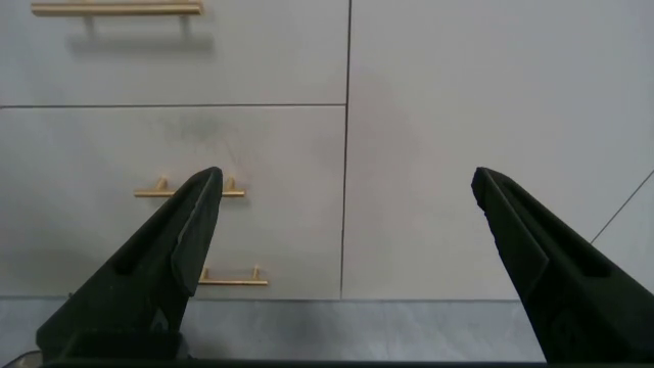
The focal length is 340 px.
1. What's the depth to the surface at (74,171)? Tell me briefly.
Relative to the camera, the surface at (74,171) sits at a depth of 17.0 inches.
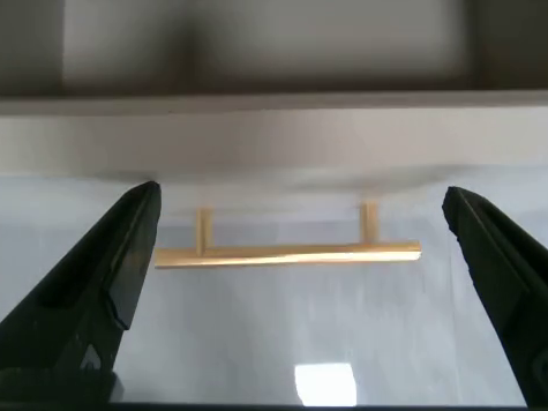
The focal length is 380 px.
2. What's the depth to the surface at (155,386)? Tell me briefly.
Relative to the camera, the surface at (155,386) sits at a depth of 11.2 inches.
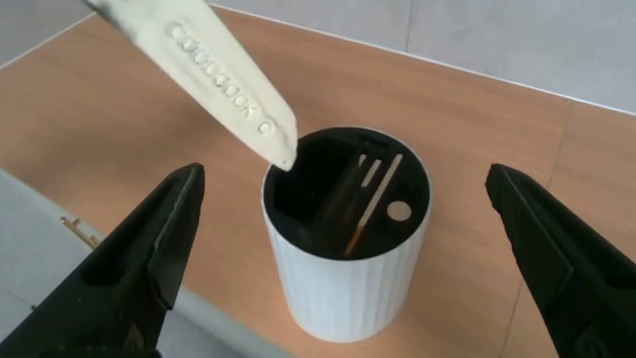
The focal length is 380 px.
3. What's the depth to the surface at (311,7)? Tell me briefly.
Relative to the camera, the surface at (311,7) sits at a depth of 32.2 inches.
